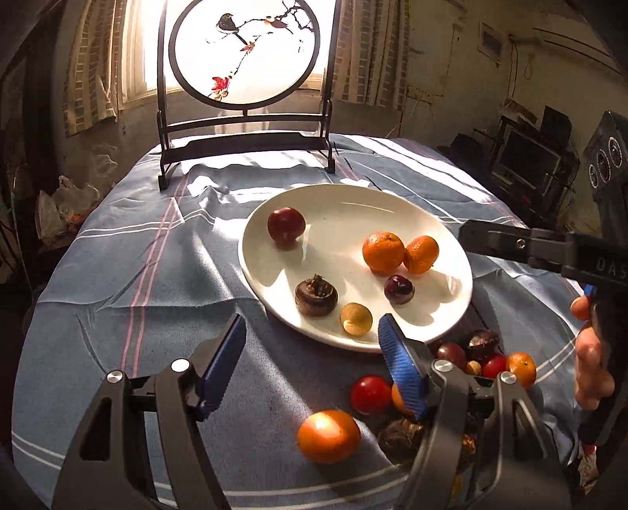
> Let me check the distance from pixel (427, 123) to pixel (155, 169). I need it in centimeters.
~140.8 centimeters
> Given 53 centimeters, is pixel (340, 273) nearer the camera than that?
yes
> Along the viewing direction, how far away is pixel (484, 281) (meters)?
~0.261 meters
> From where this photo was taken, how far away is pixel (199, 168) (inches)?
~16.9 inches
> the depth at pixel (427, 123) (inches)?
~45.8 inches
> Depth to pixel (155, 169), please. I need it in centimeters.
~42.6 centimeters
